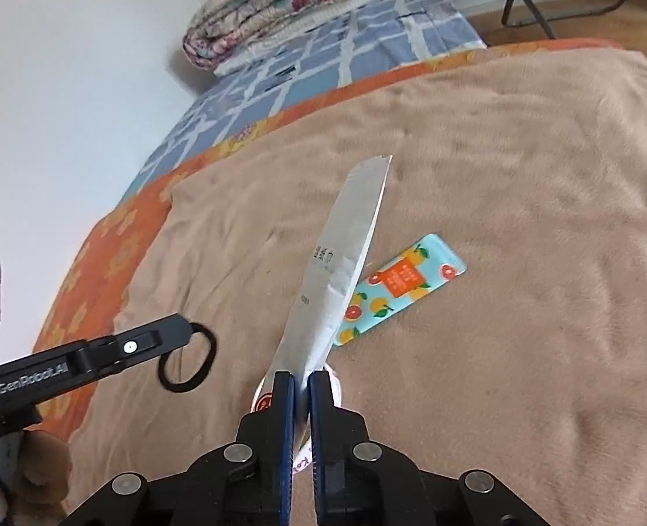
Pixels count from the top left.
Please report how much more distance separates the camera from the surface at (198, 52) than from the surface at (185, 135). Report lengths in centimetres. No need to be exact. Return JSON.
Answer: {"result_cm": 21}
Give the depth of the surface at (124, 132) relative to the camera. Report lengths in centimetres. No need to be exact. Return JSON.
Answer: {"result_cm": 98}
At what distance from the camera does the surface at (451, 476) appear (centimetres)? No need to be exact. Return JSON.
Answer: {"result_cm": 14}
How far does the camera sit from the surface at (250, 450) (centimetres)? No need to be exact. Return JSON.
Answer: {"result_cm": 7}
Say the depth of the surface at (505, 35). Report lengths in centimetres. No need to be exact. Return JSON.
Answer: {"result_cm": 106}
Give me the range from the camera to the surface at (246, 159). Report lengths in centimetres. No need to be exact. Return JSON.
Answer: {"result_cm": 44}
